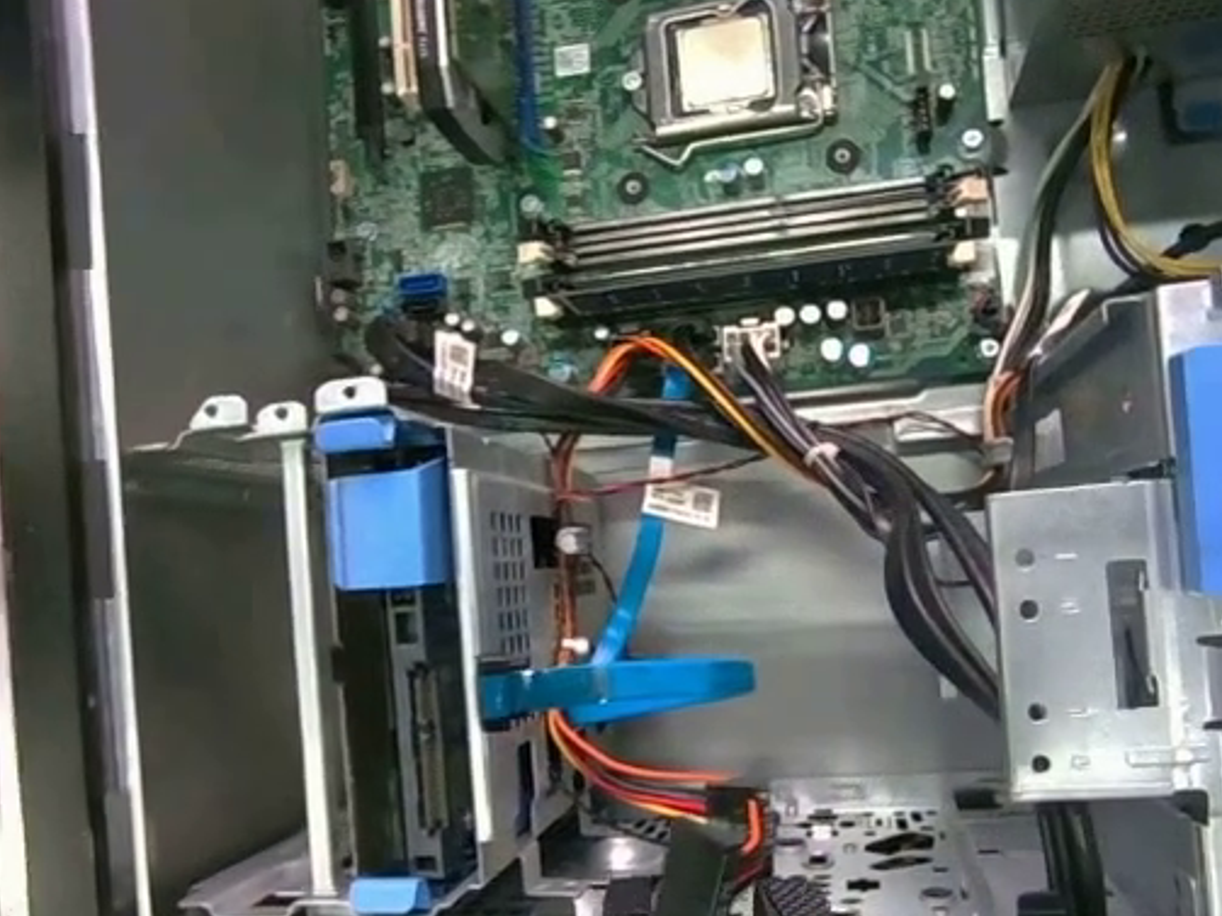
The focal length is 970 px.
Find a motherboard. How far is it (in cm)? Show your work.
Pixel: (717, 154)
Edges: (331, 176), (987, 176)
Apparent size = 987 - 331 = 656 px
True size ≈ 24.1 cm
Depth = focal length * true size / apparent size = 970 * 24.1 / 656 = 35.6 cm
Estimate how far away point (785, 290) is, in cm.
33.1
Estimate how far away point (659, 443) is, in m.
0.31
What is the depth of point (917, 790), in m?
0.35
